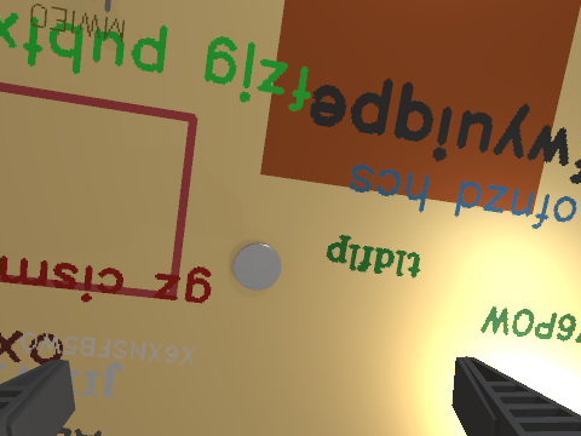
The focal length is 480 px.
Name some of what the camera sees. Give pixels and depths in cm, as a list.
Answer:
- coin (257, 267): 21.0 cm

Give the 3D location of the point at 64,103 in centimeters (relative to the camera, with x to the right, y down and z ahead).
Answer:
(-9.0, -4.6, 19.4)

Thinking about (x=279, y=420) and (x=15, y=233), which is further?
(x=279, y=420)

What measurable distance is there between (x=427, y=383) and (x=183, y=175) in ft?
0.50

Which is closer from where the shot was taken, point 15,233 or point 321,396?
point 15,233

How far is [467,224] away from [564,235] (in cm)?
4.9

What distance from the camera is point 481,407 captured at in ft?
0.36

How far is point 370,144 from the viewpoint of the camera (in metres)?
0.21

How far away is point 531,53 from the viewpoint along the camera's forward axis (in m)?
0.21

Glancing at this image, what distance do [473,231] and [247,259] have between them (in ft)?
0.34

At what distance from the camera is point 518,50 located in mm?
205

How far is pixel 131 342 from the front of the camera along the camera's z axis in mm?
213

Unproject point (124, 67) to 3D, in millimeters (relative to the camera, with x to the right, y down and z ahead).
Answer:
(-66, -60, 193)

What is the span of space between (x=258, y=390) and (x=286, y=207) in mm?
87

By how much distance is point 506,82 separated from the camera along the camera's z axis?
0.21 meters

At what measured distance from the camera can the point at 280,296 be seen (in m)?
0.21

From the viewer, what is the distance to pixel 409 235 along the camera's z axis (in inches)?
8.49

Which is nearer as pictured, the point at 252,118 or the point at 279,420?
the point at 252,118
